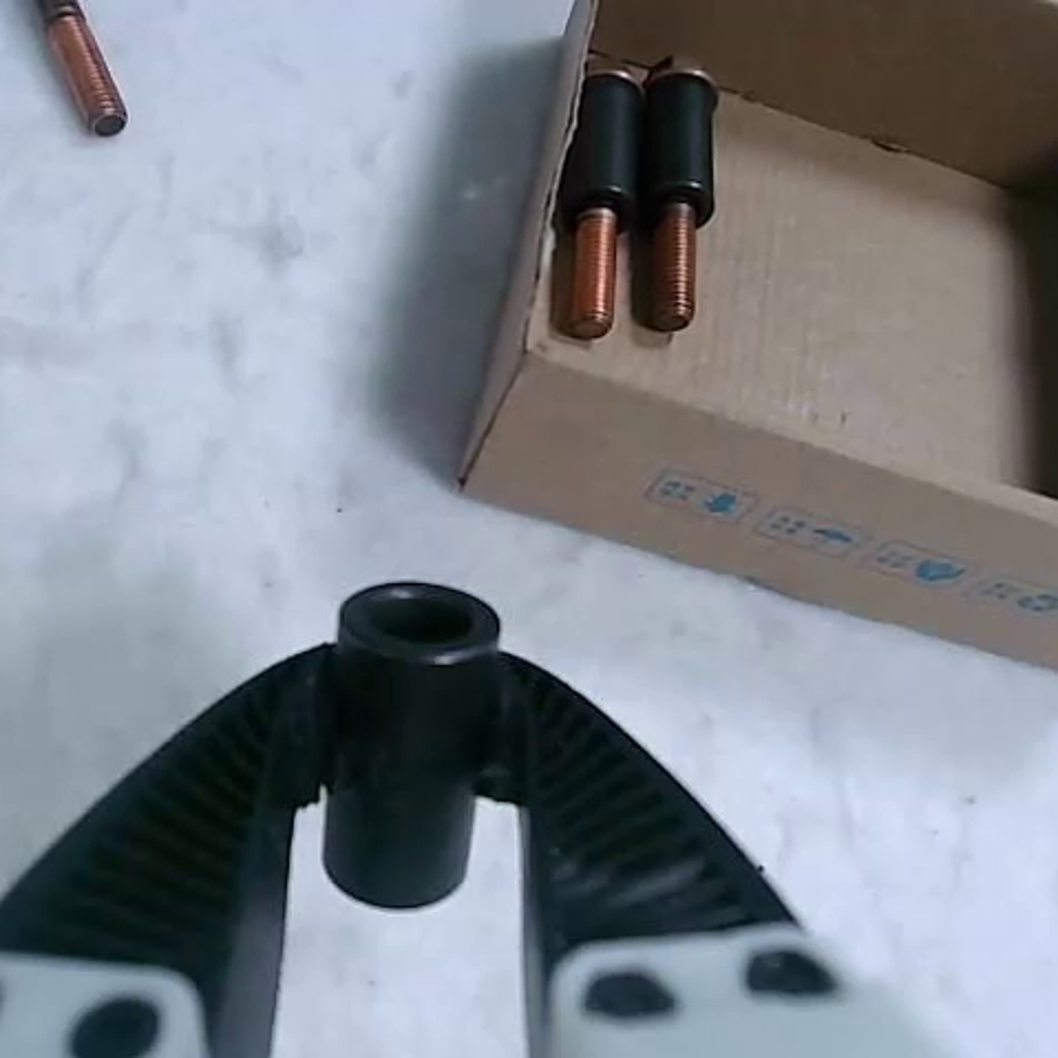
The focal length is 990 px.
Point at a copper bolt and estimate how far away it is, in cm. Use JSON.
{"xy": [593, 270], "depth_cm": 22.2}
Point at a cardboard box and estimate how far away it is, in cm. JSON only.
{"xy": [893, 429], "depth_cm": 23.5}
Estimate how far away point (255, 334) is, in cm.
21.3
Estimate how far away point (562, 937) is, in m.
0.082
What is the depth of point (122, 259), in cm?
21.4
